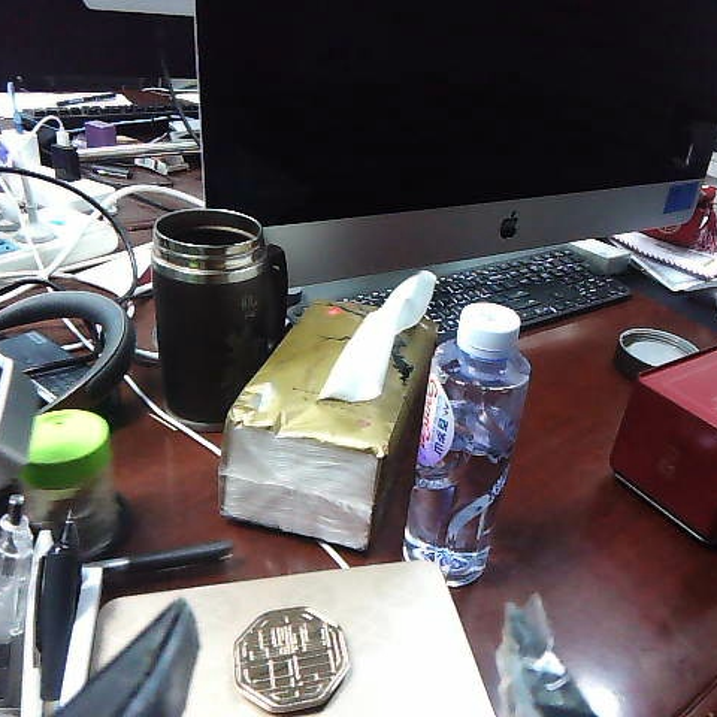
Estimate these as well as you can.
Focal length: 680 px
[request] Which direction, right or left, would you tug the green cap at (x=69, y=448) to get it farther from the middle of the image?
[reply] left
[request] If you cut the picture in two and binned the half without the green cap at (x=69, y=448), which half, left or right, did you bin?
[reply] right
